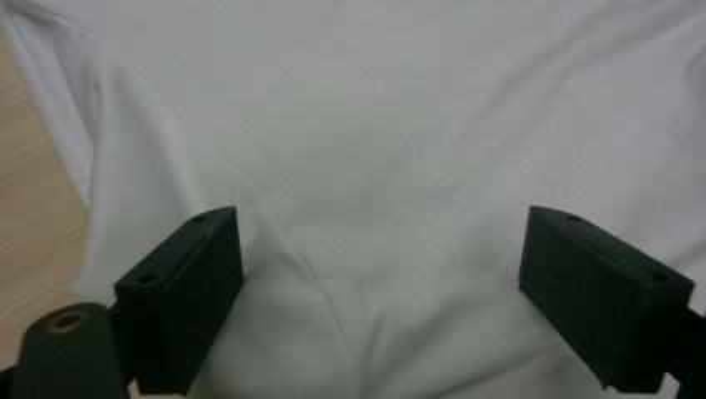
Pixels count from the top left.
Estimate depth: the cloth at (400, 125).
approx. 14.5 centimeters
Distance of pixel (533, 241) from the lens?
approx. 9.3 centimeters
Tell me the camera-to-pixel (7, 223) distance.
approx. 11.6 centimeters
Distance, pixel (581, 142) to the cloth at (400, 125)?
approx. 7.6 centimeters
